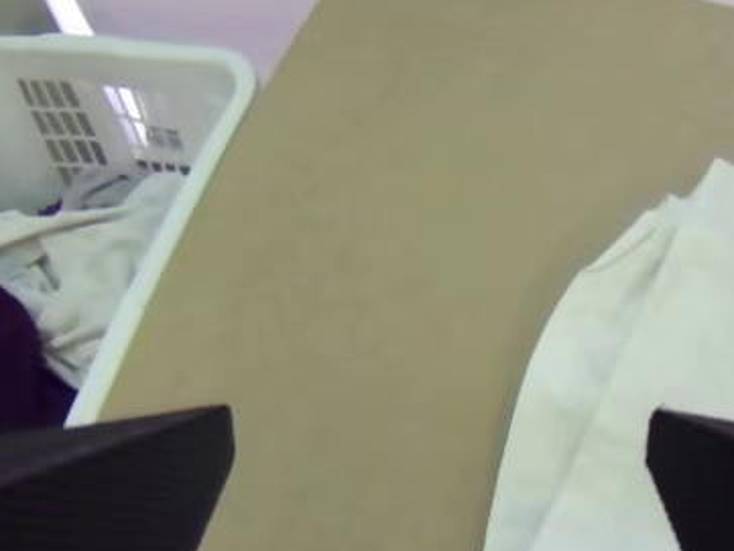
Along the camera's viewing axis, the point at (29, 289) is 56.6cm out.
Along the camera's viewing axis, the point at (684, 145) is 41.2cm out.
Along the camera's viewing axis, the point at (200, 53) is 53.8cm out.
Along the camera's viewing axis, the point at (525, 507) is 31.3cm out.
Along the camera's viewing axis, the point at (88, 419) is 37.7cm out.
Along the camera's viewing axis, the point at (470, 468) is 33.2cm out.
